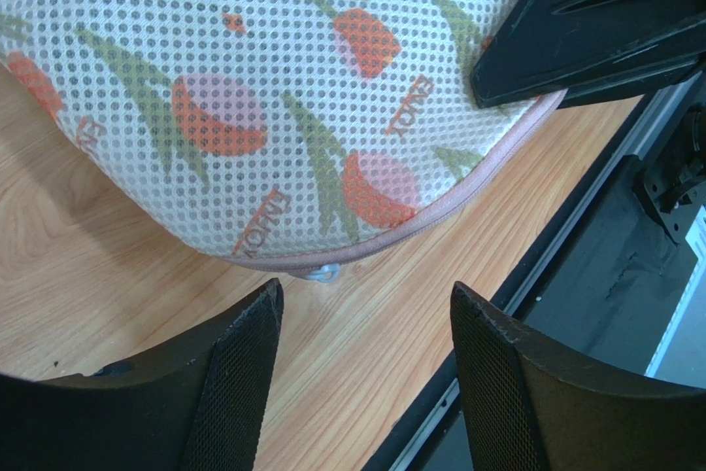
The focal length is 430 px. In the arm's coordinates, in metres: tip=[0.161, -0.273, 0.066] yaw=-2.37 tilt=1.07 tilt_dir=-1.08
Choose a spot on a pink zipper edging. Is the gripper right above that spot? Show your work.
Pink zipper edging: pixel (453, 201)
Going straight down, the gripper lands at: (308, 293)
Offset right in the picture ≈ 0.020 m
Offset up in the picture ≈ 0.031 m
Picture right, in the arm's axes = (cos(yaw), sin(yaw)) = (cos(-2.37), sin(-2.37)) = (-0.717, -0.697)
Picture up, in the arm's axes = (-sin(yaw), cos(yaw)) = (0.697, -0.717)
Move = offset right * picture right + offset up * picture up = 0.020 * (-0.717, -0.697) + 0.031 * (0.697, -0.717) = (0.007, -0.036) m
New position = tip + move = (0.161, -0.273) + (0.007, -0.036) = (0.168, -0.309) m
Distance to move = sqrt(0.007^2 + (-0.036)^2) = 0.037 m
Lined up (within 0.02 m)? 0.037 >= 0.02, so no
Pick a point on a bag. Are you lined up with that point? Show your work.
Bag: pixel (278, 118)
Going straight down, the gripper lands at: (308, 293)
Offset right in the picture ≈ -0.036 m
Offset up in the picture ≈ 0.053 m
Picture right, in the arm's axes = (cos(yaw), sin(yaw)) = (cos(-2.37), sin(-2.37)) = (-0.717, -0.697)
Picture up, in the arm's axes = (-sin(yaw), cos(yaw)) = (0.697, -0.717)
Move = offset right * picture right + offset up * picture up = -0.036 * (-0.717, -0.697) + 0.053 * (0.697, -0.717) = (0.063, -0.013) m
New position = tip + move = (0.161, -0.273) + (0.063, -0.013) = (0.224, -0.286) m
Distance to move = sqrt(0.063^2 + (-0.013)^2) = 0.064 m
Lined up (within 0.02 m)? 0.064 >= 0.02, so no
